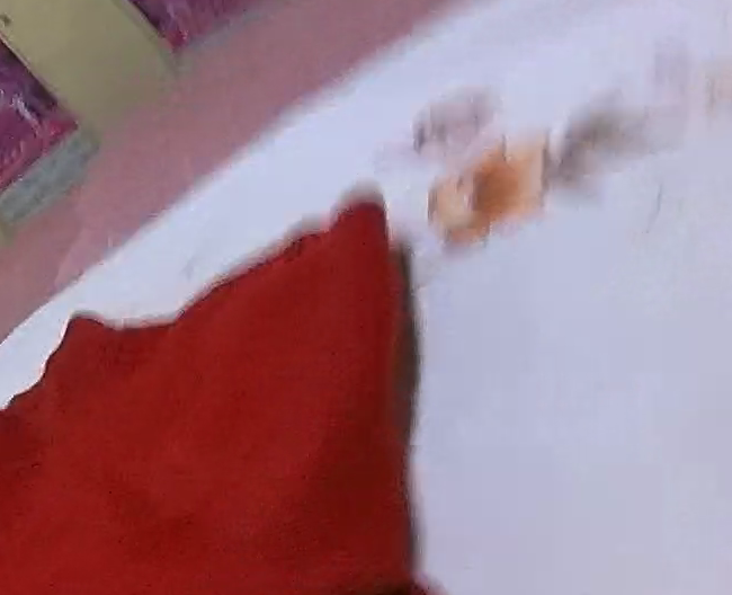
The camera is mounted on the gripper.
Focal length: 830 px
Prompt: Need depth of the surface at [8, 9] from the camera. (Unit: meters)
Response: The depth is 2.369 meters.

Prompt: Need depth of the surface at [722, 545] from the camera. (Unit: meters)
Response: The depth is 0.164 meters.

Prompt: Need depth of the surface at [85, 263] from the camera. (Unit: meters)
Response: The depth is 1.365 meters.

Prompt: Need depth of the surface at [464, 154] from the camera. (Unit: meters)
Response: The depth is 0.352 meters.

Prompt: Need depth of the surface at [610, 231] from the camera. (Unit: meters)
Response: The depth is 0.261 meters.

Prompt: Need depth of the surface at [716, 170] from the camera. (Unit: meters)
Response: The depth is 0.254 meters.

